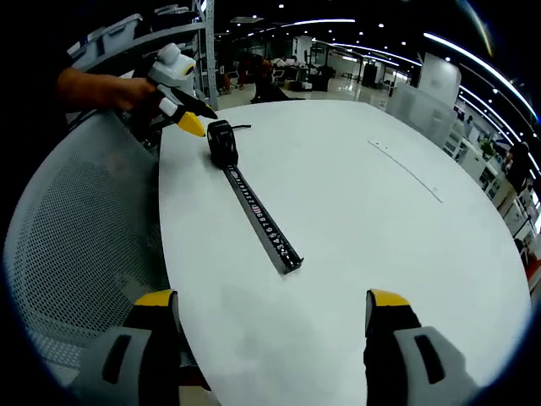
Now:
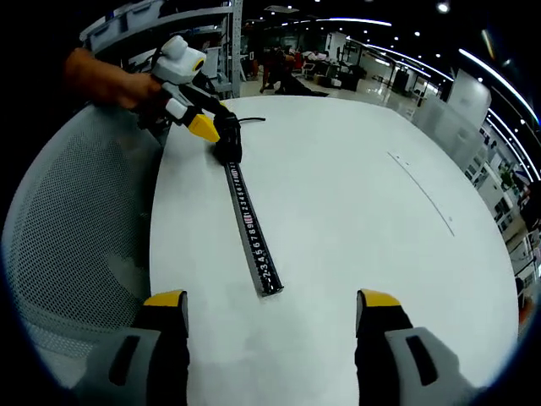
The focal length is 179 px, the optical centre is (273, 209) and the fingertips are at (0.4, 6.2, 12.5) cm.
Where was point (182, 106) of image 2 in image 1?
[173, 104]
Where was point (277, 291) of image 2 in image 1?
[297, 266]
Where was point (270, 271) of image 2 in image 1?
[287, 249]
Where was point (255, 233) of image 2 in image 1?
[266, 220]
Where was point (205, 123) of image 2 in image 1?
[195, 122]
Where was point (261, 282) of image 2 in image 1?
[281, 261]
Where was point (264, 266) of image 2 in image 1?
[280, 246]
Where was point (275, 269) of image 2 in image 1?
[291, 246]
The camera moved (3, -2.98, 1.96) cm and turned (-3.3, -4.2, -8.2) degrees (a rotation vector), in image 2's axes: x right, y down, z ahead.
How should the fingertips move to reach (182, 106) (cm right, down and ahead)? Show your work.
Match in image 1: (173, 104)
Lens distortion: too large to triangulate
Depth ~ 20.5 cm
Right of the camera ~ -13.4 cm
Down from the camera ~ -15.1 cm
Offset = (right, down, depth) - fingertips = (-13.4, -15.1, 20.5) - (0.4, 6.2, 12.5) = (-13.8, -21.3, 8.0) cm
Between the fingers? no
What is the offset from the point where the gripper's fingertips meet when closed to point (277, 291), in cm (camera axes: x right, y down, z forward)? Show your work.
Match in image 1: (297, 266)
Lens distortion: too large to triangulate
Depth ~ 18.8 cm
Right of the camera ~ 0.4 cm
Down from the camera ~ 9.4 cm
Offset = (right, down, depth) - fingertips = (0.4, 9.4, 18.8) - (0.4, 6.2, 12.5) = (0.0, 3.2, 6.3) cm
Between the fingers? no
